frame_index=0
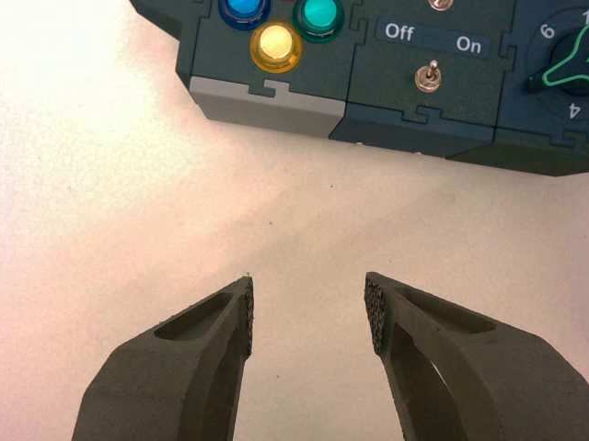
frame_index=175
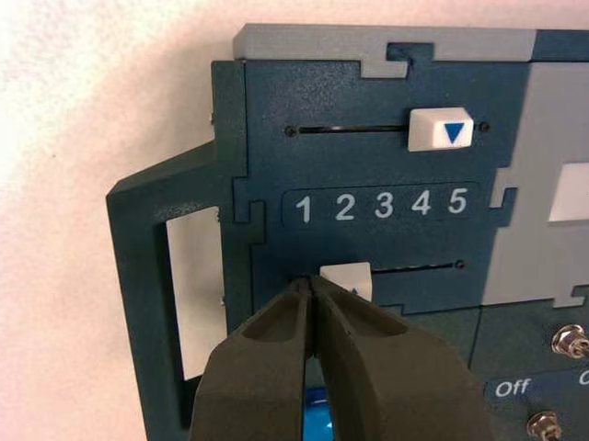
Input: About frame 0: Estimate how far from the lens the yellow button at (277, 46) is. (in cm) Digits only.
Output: 24.5
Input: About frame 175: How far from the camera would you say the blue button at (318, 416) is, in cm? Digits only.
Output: 17.2
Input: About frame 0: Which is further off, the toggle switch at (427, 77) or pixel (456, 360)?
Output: toggle switch at (427, 77)
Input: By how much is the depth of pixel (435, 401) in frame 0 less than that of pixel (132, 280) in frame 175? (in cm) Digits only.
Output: 3.2
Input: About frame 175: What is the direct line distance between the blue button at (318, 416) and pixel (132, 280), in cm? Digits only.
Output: 9.9
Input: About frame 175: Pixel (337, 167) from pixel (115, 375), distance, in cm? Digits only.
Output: 21.1
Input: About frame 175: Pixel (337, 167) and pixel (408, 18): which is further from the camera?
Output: pixel (408, 18)
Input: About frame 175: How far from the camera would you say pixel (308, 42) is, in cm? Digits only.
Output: 12.3
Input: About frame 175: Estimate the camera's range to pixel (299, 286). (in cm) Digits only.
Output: 12.6
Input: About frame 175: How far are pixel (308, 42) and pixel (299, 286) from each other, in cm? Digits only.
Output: 7.6
